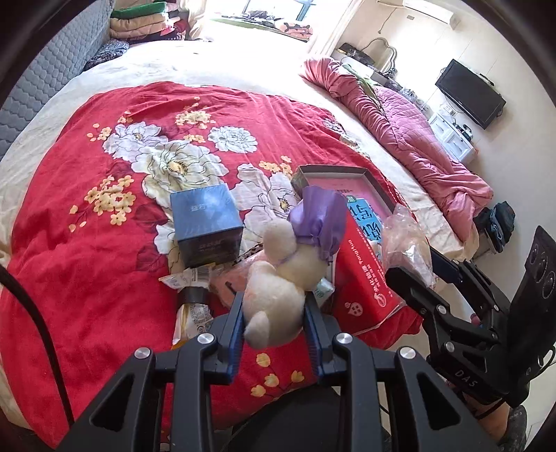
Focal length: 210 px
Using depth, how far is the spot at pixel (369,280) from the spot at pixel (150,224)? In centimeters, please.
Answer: 29.5
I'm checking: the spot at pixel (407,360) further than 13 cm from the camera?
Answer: Nope.
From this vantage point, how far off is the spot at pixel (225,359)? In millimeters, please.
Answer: 72
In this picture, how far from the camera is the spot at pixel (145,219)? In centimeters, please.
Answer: 26.2
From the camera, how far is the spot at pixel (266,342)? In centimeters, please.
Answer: 9.0
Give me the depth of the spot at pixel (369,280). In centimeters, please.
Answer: 22.8
